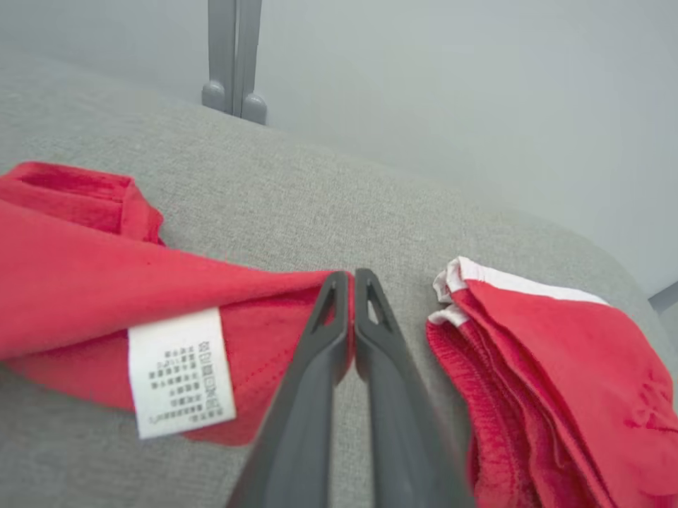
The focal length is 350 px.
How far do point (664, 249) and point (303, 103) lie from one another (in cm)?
74.7

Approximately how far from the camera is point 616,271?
13.61 inches

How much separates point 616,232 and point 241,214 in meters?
0.735

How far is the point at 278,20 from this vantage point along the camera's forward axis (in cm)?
48.9

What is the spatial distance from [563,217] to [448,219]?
1.596 ft

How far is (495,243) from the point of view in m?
0.294

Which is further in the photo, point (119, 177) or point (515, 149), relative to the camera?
point (515, 149)

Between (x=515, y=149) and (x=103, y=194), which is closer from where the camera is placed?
(x=103, y=194)

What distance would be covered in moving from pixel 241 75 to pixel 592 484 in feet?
2.042

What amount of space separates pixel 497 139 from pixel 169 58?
21.55 inches

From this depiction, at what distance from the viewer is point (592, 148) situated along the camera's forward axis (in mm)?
548

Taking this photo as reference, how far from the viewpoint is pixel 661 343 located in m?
0.292

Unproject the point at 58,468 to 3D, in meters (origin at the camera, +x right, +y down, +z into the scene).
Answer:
(-0.105, 0.080, 0.125)

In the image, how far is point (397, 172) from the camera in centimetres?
32.7

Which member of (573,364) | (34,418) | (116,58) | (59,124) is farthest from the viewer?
(116,58)

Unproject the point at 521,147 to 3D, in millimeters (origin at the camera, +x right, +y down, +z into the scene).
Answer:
(300, -176, 567)

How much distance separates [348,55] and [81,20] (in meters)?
0.424

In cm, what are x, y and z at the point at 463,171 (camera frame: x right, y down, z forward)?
(22.1, -14.7, 61.6)

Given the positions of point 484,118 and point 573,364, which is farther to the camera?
point 484,118

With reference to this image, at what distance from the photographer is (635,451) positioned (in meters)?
0.170

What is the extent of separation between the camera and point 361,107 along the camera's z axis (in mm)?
563

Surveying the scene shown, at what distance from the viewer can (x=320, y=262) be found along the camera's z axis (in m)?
0.221

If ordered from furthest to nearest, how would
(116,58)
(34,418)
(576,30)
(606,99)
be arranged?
(116,58), (606,99), (576,30), (34,418)
